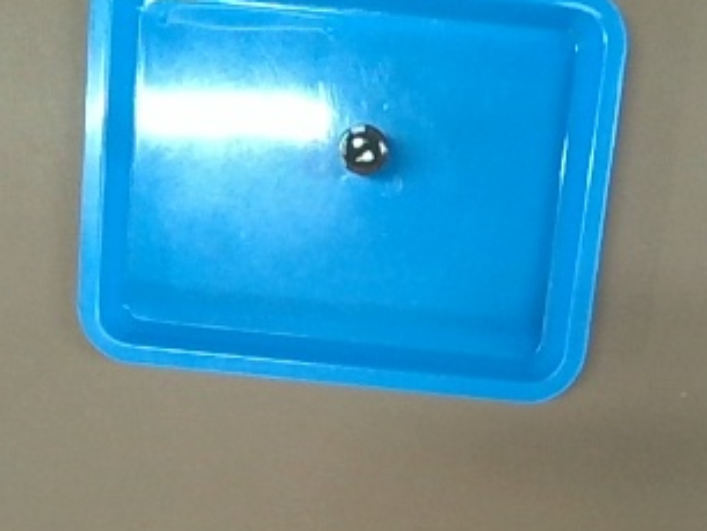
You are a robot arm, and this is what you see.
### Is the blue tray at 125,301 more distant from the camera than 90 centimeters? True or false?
False.

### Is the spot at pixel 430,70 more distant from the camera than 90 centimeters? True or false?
False.

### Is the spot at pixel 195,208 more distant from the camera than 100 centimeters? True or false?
False.

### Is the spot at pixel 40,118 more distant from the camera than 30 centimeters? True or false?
True.

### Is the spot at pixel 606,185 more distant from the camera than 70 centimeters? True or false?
False.

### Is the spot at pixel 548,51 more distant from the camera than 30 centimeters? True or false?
True.

